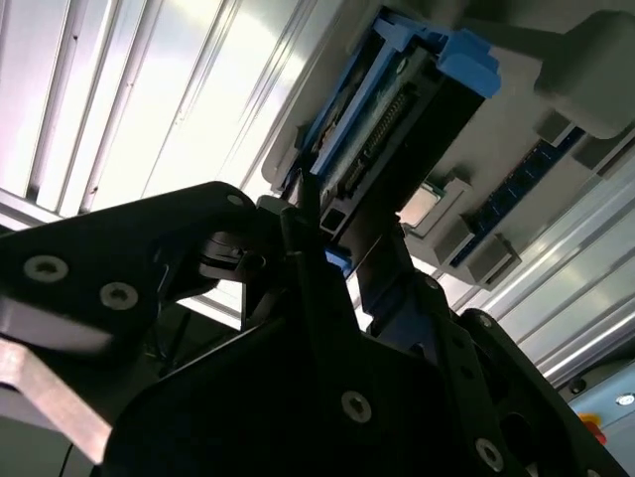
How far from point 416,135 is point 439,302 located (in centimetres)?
5.0

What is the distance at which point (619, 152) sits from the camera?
24.8cm

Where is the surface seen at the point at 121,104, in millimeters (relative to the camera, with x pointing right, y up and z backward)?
(-135, 92, -271)

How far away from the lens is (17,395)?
6.9 cm

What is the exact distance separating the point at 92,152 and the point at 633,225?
42.2 cm

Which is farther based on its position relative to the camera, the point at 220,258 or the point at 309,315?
the point at 220,258

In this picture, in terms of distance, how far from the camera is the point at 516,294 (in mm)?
350

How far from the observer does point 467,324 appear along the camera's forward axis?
0.115 meters

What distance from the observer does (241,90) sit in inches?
10.39

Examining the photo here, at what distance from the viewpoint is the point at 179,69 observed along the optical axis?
257 millimetres

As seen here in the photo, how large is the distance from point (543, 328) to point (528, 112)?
0.217 m

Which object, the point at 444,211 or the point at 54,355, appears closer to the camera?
the point at 54,355

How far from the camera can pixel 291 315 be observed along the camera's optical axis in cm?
8.5

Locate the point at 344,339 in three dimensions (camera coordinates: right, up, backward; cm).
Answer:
(0.6, -2.0, -7.6)

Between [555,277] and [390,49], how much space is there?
288 mm

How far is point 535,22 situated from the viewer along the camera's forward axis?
0.755 ft

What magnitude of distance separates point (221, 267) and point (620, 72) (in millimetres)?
129

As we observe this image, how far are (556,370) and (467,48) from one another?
412 millimetres

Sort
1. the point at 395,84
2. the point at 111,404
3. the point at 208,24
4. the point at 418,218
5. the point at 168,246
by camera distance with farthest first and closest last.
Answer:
the point at 418,218
the point at 208,24
the point at 395,84
the point at 168,246
the point at 111,404

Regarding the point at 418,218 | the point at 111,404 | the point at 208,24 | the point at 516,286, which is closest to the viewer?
the point at 111,404

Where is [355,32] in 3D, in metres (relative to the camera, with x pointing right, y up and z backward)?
(0.023, 0.119, -0.229)

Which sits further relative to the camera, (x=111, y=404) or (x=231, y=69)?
(x=231, y=69)

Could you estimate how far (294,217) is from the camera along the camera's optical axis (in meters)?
0.115
